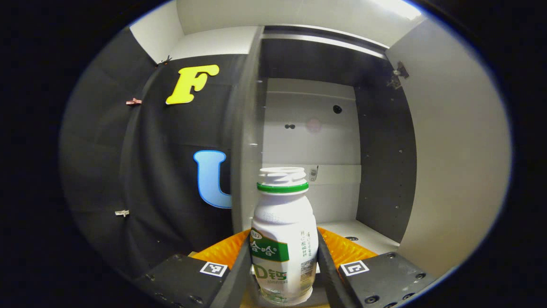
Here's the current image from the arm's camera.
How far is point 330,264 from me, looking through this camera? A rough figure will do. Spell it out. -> sixty-six millimetres
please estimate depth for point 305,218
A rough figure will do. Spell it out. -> ninety-five millimetres
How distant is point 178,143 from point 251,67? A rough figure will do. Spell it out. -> five hundred ninety-seven millimetres
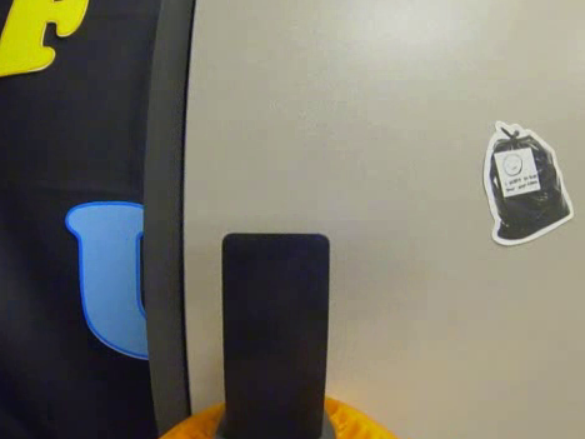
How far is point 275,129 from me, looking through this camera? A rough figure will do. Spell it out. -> one hundred twenty-nine millimetres
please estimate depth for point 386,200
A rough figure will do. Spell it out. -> one hundred twenty-nine millimetres
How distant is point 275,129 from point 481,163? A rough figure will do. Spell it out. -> seventy-four millimetres
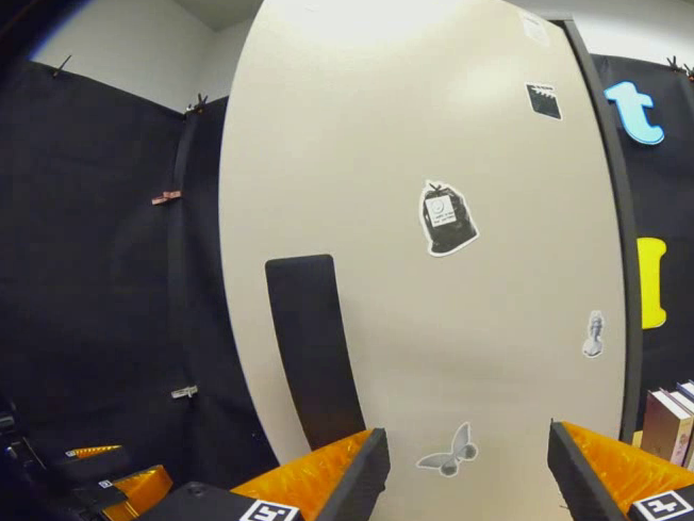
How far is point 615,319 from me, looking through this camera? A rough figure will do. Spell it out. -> two hundred thirty-six millimetres
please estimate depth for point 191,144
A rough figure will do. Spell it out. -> one thousand eighteen millimetres
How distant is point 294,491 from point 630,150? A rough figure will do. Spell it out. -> one thousand twenty millimetres
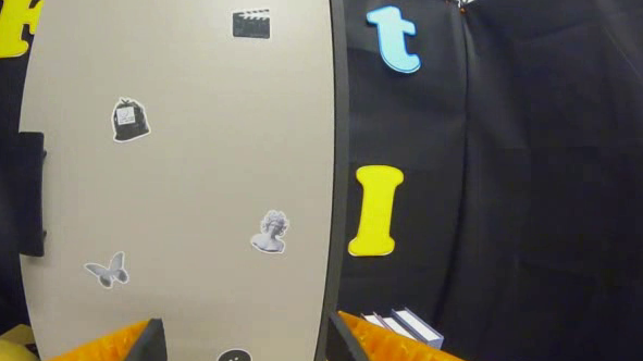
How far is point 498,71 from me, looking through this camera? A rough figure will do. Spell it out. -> nine hundred seventeen millimetres
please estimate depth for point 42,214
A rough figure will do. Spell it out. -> two hundred fifty-nine millimetres
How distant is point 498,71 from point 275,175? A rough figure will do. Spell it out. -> nine hundred eleven millimetres
